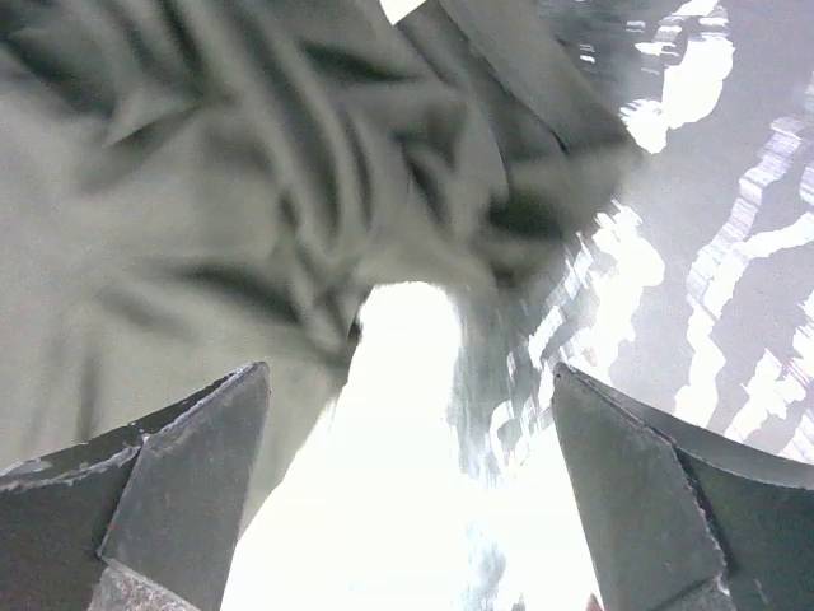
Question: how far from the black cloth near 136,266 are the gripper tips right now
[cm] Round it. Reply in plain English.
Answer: The Euclidean distance from the gripper fingertips to the black cloth near 136,266 is 16cm.

